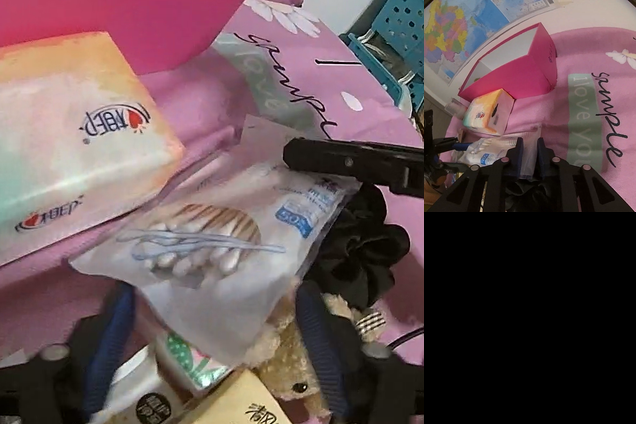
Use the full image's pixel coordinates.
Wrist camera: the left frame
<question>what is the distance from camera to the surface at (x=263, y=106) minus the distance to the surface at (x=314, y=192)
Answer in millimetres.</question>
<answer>The front-to-back separation from the surface at (x=314, y=192) back to the surface at (x=263, y=106) is 90 millimeters.</answer>
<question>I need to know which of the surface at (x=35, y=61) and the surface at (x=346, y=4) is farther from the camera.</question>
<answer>Of the surface at (x=35, y=61) and the surface at (x=346, y=4), the one farther from the camera is the surface at (x=346, y=4).</answer>
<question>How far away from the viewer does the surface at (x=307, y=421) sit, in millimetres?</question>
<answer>The surface at (x=307, y=421) appears at a camera distance of 154 millimeters.</answer>
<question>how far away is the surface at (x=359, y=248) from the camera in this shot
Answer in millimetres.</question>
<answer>The surface at (x=359, y=248) lies at roughly 187 millimeters from the camera.</answer>
